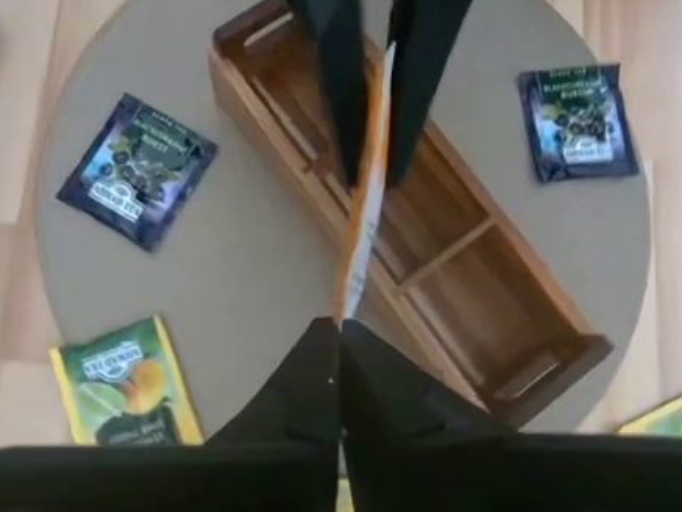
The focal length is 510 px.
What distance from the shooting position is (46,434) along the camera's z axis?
26.4cm

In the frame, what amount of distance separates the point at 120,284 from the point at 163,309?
0.094 ft

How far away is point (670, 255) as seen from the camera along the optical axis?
1.119ft

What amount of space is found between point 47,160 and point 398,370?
28.6cm

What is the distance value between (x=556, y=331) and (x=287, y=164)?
168 mm

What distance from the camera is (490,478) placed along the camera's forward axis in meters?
0.044

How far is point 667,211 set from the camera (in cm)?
34.6

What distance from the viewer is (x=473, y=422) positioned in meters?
0.066

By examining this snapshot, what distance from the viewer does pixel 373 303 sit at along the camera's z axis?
29.8 cm

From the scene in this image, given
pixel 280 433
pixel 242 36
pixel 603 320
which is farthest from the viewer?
pixel 603 320

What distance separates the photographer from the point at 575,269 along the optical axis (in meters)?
0.328

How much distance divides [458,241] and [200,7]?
0.217m

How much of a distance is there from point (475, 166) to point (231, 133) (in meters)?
0.154

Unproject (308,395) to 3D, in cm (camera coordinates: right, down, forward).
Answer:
(-0.5, 1.9, 7.0)

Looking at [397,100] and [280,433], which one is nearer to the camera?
[280,433]

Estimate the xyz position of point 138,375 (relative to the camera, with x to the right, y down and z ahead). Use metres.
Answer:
(-0.113, 0.066, 0.271)

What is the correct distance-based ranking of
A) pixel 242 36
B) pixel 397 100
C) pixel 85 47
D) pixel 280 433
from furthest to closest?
pixel 85 47, pixel 242 36, pixel 397 100, pixel 280 433

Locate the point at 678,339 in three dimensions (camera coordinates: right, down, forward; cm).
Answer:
(20.7, 5.2, 33.3)

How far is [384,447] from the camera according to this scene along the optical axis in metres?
0.070

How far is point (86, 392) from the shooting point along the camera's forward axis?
0.267 meters

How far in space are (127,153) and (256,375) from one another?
5.94 inches

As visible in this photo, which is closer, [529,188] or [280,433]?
[280,433]

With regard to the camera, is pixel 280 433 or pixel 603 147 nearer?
pixel 280 433
